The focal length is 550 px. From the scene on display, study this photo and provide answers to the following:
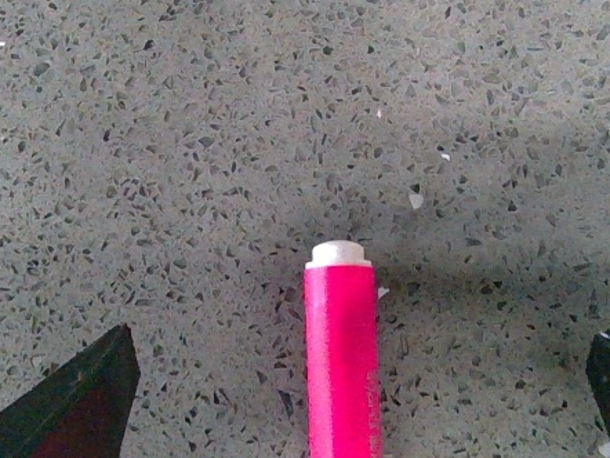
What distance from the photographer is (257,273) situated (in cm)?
13.2

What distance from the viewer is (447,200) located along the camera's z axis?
0.426ft

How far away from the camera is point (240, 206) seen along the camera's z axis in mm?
136

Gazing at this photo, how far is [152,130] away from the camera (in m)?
0.143

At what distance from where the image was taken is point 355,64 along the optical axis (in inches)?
5.49

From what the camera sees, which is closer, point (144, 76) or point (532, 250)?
point (532, 250)

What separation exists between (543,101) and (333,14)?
5.7 centimetres

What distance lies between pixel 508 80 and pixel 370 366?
0.252 ft

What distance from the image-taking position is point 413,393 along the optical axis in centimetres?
12.3

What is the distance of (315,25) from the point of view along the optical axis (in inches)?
5.63

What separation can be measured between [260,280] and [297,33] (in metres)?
0.065

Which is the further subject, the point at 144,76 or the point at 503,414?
the point at 144,76

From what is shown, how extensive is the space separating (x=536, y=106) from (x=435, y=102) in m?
0.024

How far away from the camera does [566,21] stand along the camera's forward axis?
0.135 metres

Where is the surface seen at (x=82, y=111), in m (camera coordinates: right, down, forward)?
(-0.060, -0.032, 0.147)

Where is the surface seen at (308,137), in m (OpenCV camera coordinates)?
(0.001, -0.023, 0.137)

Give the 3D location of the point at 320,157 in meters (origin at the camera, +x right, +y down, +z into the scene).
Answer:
(0.004, -0.018, 0.136)

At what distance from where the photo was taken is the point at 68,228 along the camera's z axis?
14.1 cm

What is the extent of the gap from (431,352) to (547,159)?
0.174 feet

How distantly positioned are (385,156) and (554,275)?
1.86 inches
